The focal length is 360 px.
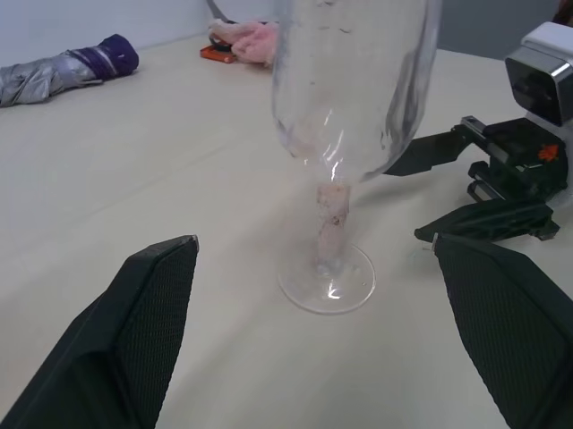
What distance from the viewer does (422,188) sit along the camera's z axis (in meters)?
0.314

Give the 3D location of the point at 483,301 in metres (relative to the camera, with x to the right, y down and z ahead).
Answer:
(0.044, 0.020, 0.079)

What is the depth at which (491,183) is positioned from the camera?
0.254 m

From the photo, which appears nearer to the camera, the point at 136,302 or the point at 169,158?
the point at 136,302

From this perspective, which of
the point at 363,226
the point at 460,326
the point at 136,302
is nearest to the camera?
the point at 136,302

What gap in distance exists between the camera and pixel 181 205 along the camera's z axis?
0.976 feet

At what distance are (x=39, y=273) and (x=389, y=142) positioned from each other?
0.242 metres

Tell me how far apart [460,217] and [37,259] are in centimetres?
29.1

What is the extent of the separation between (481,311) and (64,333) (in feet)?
0.281

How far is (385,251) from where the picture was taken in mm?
257

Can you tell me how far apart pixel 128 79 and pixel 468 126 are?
19.14 inches

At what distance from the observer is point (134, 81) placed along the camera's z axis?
1.728ft

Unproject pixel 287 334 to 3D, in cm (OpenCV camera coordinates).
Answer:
(0.0, 7.0, 20.7)

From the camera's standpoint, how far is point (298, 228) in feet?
0.905

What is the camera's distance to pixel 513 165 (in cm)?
23.3

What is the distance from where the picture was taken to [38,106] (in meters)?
0.452

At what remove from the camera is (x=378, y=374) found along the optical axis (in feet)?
0.615

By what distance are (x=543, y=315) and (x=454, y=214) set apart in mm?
175

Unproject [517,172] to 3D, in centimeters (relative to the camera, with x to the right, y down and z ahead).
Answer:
(15.1, -2.8, 23.1)

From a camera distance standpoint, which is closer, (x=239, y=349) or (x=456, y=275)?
(x=456, y=275)

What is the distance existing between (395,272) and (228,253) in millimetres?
118

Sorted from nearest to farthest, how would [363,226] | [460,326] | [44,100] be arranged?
1. [460,326]
2. [363,226]
3. [44,100]
